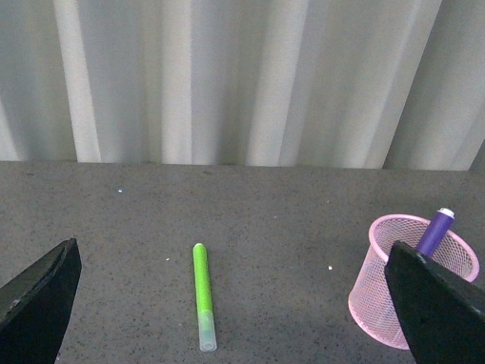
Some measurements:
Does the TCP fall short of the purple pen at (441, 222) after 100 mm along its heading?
Yes.
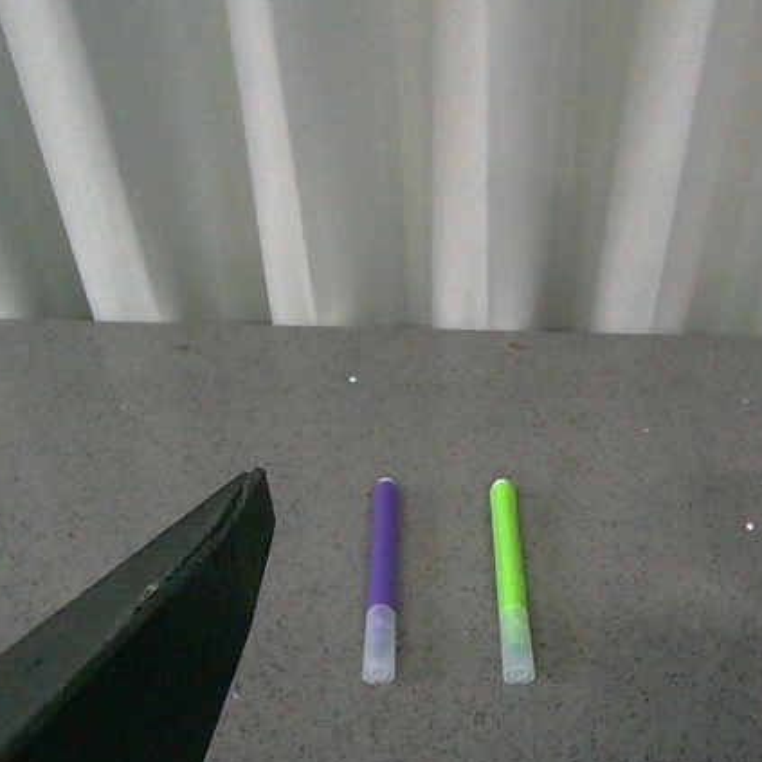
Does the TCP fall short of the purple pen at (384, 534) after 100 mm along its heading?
Yes.
